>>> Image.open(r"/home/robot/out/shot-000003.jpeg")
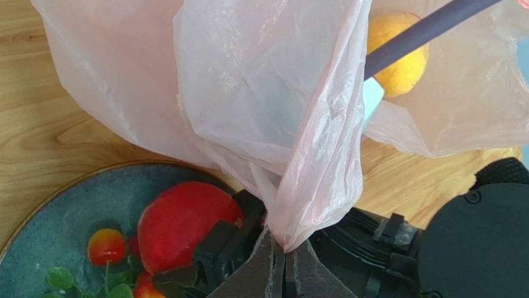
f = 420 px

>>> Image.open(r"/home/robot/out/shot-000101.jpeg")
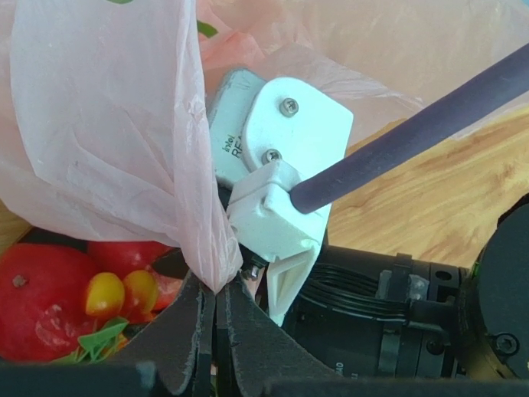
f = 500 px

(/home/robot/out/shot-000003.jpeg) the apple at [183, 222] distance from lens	0.267 meters
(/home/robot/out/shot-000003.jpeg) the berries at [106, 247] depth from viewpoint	0.285 meters
